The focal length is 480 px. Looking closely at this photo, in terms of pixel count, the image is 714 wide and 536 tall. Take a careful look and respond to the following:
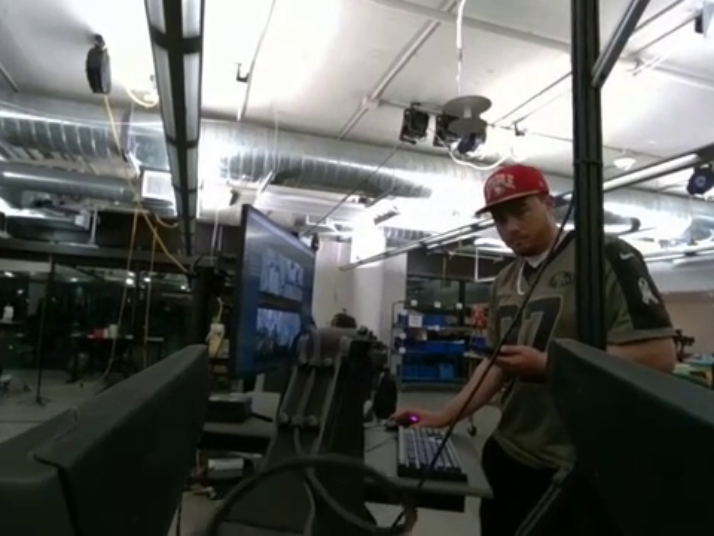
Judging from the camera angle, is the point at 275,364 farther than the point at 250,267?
Yes

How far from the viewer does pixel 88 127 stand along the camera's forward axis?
3983mm

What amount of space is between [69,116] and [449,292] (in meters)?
4.479

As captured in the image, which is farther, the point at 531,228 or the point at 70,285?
the point at 70,285

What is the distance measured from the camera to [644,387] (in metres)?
0.080

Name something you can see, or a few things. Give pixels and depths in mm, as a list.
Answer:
- person (551, 322): 1159 mm

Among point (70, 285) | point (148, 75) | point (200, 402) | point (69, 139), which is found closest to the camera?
point (200, 402)

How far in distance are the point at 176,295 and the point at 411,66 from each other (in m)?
3.845

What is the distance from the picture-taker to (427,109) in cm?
413.1

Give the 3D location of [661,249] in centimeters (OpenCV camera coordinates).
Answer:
(349.2, -21.2, 569.2)

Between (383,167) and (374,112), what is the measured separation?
0.576 meters

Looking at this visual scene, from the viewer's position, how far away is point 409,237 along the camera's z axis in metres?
6.009

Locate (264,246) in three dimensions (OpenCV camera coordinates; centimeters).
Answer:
(-25.0, -5.7, 127.5)

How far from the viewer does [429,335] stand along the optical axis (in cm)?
592.8

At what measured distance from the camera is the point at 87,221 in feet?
18.584

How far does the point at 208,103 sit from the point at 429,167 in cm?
211.0

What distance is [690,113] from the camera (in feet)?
12.793

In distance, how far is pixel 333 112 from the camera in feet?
13.848
